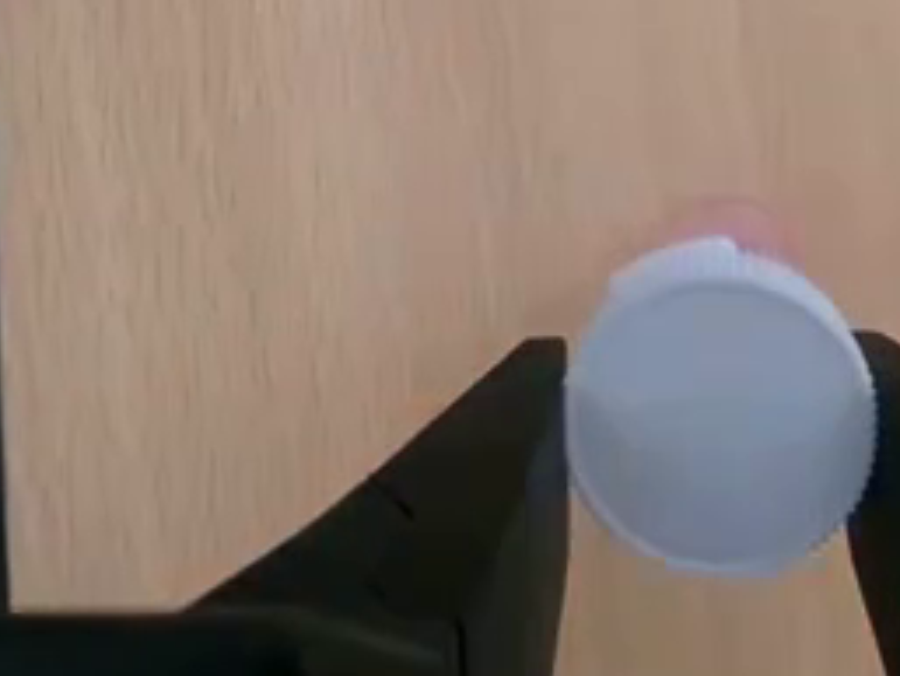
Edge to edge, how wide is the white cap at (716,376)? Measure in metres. 0.026 m.
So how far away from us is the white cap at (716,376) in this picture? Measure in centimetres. 9.3 cm.
